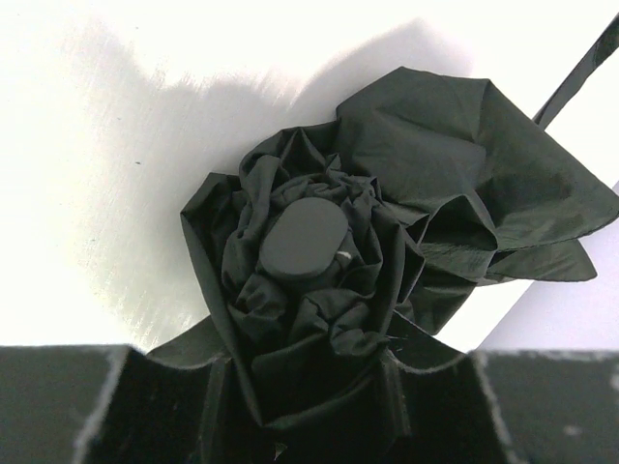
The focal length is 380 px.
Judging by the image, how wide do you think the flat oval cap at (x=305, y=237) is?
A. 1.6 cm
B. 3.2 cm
A
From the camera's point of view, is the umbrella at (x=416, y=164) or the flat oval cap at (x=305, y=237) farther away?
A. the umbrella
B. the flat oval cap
A
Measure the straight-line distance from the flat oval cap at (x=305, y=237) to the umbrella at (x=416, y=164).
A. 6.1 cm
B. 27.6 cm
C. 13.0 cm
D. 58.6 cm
A
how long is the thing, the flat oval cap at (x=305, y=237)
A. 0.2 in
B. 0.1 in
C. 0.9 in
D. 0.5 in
C
